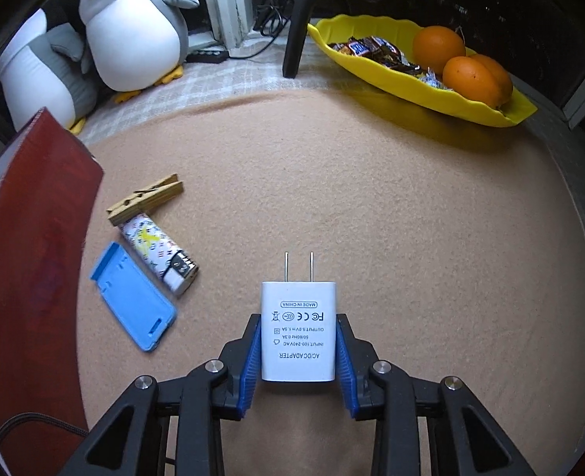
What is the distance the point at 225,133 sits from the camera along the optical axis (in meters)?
0.184

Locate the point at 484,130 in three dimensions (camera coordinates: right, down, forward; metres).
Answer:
(0.218, -0.131, 0.192)

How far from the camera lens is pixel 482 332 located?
11.9 centimetres

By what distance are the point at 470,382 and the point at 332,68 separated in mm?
321

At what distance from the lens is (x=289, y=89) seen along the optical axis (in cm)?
20.5

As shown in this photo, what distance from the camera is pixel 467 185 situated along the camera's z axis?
0.162 m

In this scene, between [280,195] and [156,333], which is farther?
[280,195]

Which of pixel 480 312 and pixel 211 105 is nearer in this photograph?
pixel 480 312

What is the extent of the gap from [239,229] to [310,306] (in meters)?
0.071

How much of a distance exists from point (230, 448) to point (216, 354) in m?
0.063

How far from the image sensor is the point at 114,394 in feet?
0.358

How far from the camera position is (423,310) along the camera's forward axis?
128mm

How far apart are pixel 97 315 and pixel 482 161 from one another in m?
0.361

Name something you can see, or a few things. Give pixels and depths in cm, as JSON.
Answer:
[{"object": "patterned lighter", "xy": [160, 253], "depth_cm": 13.5}, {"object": "yellow dish", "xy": [424, 88], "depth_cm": 14.0}, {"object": "blue phone case", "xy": [132, 296], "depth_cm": 13.2}, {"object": "wooden clothespin", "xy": [146, 198], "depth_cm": 14.4}]

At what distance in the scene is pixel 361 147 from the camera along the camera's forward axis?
0.572 feet

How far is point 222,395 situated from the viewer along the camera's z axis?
6.5 cm

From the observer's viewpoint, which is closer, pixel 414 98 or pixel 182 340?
pixel 182 340

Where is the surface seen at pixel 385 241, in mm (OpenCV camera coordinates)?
(59, 2, 145)
